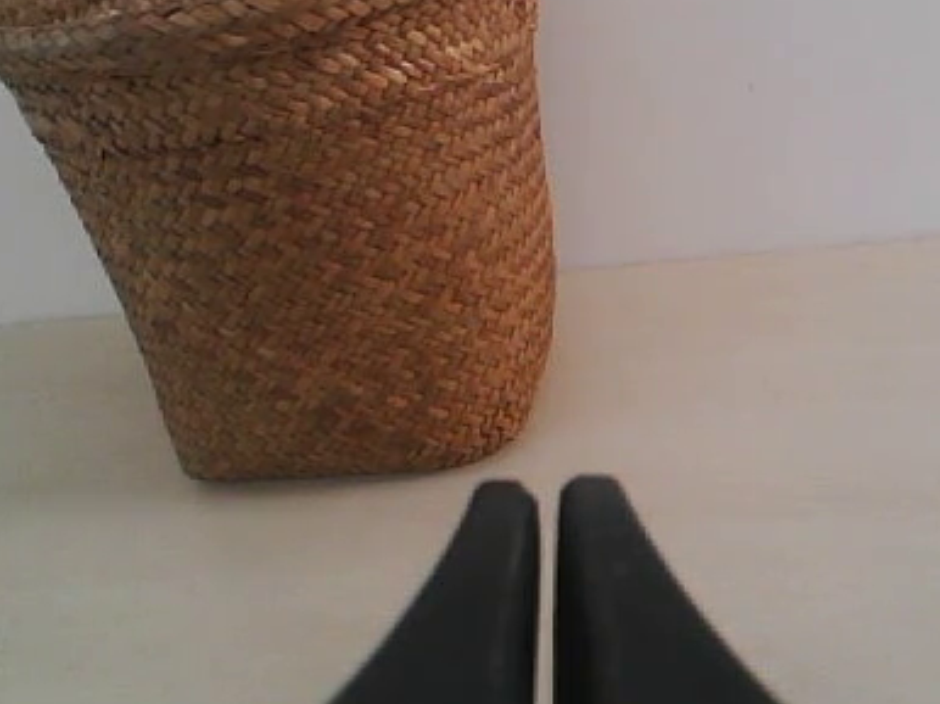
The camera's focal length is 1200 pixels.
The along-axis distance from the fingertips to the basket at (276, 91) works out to 13 in.
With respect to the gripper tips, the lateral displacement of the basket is 4 in left.
